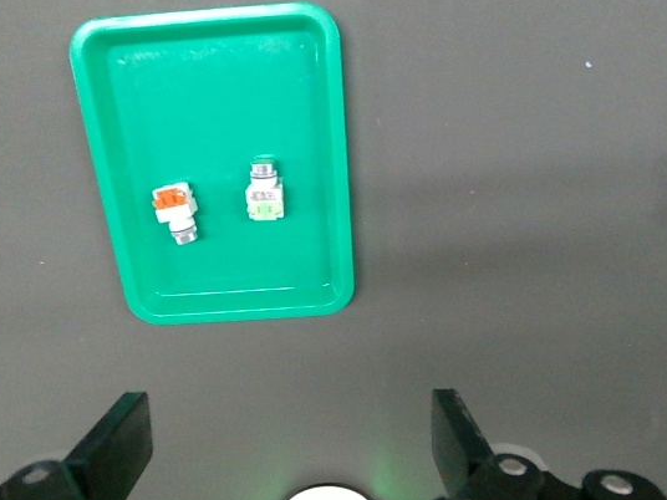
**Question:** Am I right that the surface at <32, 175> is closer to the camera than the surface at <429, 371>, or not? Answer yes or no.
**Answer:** yes

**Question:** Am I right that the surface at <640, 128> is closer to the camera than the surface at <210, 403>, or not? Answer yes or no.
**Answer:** yes

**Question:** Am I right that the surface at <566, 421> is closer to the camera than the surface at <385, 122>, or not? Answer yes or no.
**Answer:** no

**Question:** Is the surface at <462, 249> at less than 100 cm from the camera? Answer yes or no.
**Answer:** yes

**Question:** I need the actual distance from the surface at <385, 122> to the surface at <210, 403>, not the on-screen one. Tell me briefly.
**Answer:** ~42.5 cm

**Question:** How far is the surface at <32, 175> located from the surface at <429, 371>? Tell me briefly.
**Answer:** About 52.9 cm.

